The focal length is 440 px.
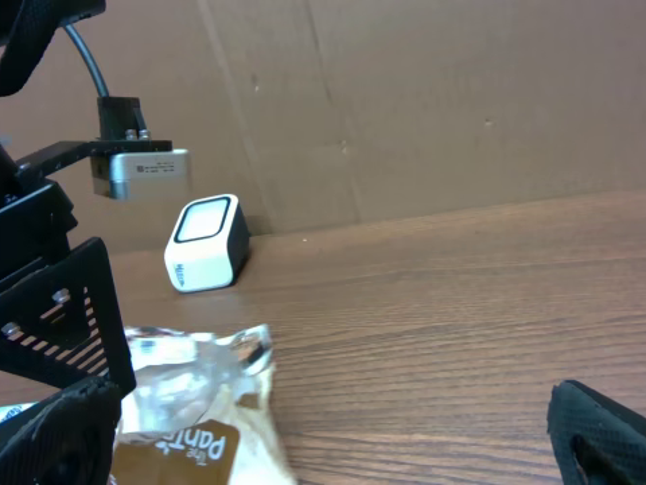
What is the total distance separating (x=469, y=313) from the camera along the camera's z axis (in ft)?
1.316

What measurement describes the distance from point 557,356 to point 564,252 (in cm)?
16.2

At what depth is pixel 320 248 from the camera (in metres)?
0.609

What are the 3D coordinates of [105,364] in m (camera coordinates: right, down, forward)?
(-0.103, 0.058, 0.211)

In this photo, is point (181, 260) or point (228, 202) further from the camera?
point (228, 202)

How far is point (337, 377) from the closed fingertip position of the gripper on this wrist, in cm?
28.8

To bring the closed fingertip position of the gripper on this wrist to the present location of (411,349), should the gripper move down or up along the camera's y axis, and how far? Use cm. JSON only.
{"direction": "down", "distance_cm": 5.9}

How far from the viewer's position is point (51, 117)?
0.732m

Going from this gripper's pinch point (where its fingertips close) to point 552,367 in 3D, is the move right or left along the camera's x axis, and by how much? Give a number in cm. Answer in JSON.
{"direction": "right", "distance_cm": 16.8}

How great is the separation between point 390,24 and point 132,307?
49.0 centimetres

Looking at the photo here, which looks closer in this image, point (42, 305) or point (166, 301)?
point (42, 305)

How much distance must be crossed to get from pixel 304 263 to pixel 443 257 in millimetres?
182

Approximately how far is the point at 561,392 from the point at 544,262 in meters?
0.398

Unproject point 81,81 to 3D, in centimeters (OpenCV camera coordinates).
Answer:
(-37.0, -24.7, 68.0)

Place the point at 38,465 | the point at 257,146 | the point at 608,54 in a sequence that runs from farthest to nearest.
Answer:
the point at 257,146 > the point at 608,54 > the point at 38,465

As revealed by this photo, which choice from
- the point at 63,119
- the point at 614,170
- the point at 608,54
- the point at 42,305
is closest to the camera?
the point at 42,305

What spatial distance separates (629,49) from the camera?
46.7 centimetres

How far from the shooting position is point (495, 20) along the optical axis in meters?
0.489

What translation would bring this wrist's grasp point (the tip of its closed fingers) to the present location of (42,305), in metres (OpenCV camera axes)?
(-0.122, -0.008, 0.093)

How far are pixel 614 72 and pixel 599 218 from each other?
169 millimetres

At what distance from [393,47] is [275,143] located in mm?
211

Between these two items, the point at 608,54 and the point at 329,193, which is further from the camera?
the point at 329,193

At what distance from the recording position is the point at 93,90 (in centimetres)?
68.2

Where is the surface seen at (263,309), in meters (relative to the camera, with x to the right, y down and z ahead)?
(-0.068, 0.076, 0.505)

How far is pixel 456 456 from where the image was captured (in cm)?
27.6

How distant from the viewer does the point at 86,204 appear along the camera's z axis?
80.5 centimetres

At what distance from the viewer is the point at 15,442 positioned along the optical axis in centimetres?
6.8
